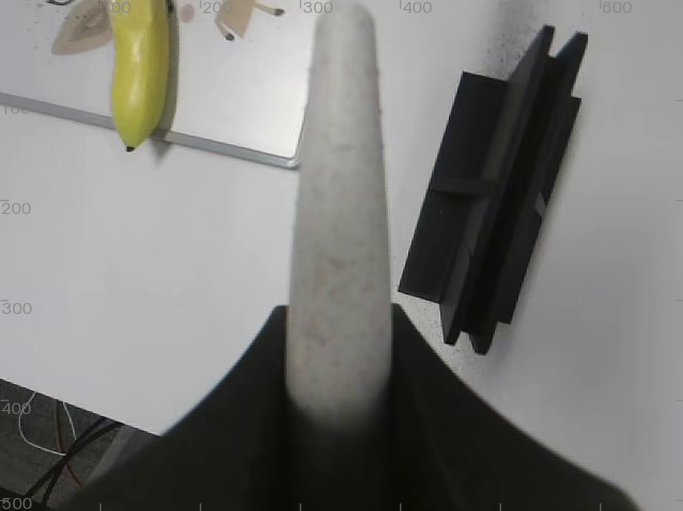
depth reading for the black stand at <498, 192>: 23.1 cm
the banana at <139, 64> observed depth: 34.8 cm
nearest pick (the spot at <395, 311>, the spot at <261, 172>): the spot at <395, 311>
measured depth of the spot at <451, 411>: 7.7 cm
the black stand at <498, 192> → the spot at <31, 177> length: 36.1 cm
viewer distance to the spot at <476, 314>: 25.6 cm
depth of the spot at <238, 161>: 38.2 cm
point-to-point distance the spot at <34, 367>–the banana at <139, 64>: 25.7 cm
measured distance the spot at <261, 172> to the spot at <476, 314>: 19.7 cm
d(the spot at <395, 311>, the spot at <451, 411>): 3.8 cm
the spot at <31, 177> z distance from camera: 41.2 cm
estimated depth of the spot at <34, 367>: 42.8 cm
